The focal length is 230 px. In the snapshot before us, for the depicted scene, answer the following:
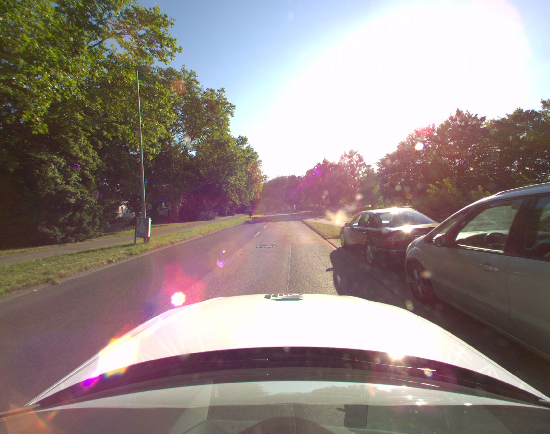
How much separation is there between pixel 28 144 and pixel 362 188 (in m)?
56.1

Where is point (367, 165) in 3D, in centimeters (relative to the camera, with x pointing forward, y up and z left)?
(6822, 1514, -2753)

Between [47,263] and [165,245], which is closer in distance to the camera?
[47,263]

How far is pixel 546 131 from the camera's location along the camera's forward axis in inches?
854

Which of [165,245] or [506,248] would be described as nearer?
[506,248]

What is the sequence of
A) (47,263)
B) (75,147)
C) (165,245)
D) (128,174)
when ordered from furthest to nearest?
(128,174) > (75,147) > (165,245) > (47,263)

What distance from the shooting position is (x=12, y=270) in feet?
21.5

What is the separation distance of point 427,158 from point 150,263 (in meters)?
31.2

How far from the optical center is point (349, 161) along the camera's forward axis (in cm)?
6627

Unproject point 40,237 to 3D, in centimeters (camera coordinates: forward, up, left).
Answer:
(1247, -99, 1208)

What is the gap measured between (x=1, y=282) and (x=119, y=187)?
15560mm

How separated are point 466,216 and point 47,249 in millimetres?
16372

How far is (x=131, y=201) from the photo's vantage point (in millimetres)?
23324

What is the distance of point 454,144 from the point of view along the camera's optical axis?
2515 centimetres

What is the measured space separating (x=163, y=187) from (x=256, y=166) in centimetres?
3314

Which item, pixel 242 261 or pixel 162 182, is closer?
pixel 242 261

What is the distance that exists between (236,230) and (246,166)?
16.6 metres

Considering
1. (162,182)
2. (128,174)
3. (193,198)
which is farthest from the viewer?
(193,198)

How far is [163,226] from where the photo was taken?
2755 cm

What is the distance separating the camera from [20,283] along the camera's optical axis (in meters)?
5.42

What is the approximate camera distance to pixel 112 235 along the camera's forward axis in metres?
17.3

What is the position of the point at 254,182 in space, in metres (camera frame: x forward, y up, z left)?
(53.90, 7.99, 4.77)

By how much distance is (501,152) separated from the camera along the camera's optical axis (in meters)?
23.2
